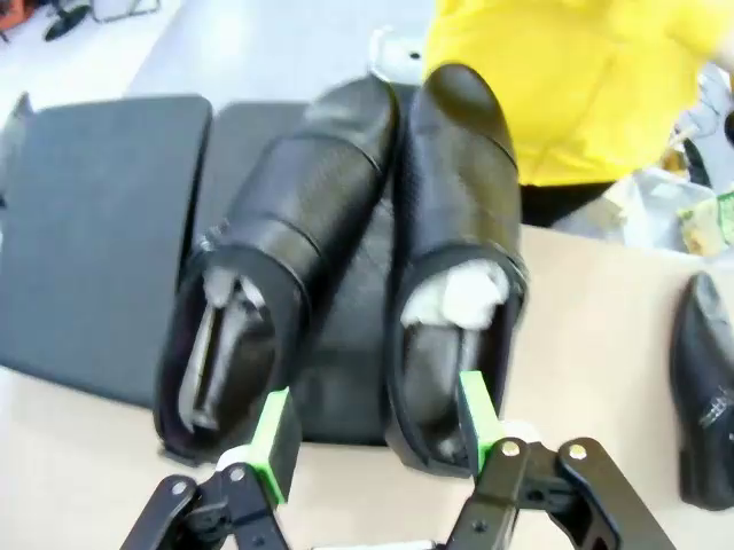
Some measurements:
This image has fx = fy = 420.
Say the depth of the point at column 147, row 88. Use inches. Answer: 61.6 inches
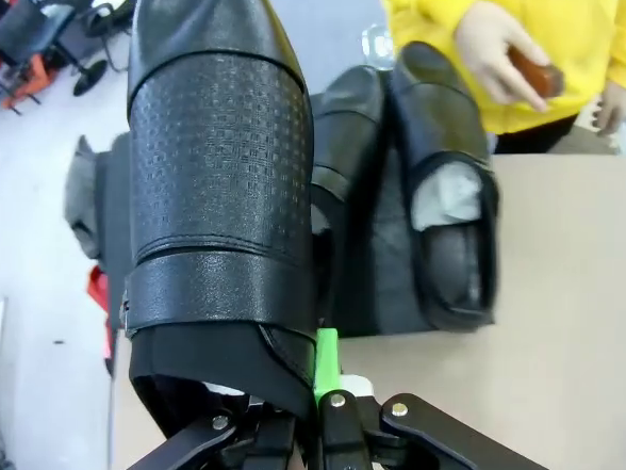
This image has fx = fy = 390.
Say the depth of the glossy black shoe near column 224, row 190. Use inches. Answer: 4.1 inches
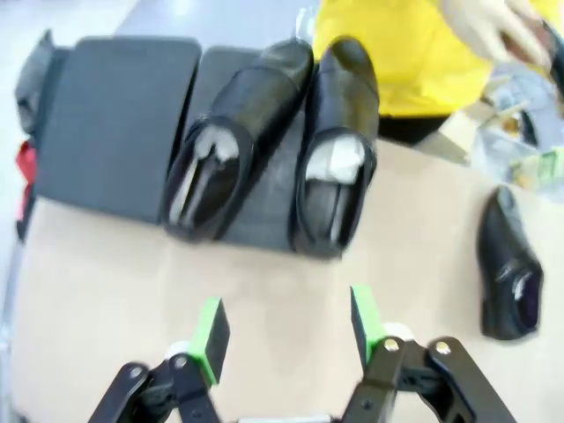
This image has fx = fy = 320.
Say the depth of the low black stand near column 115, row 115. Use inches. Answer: 14.2 inches
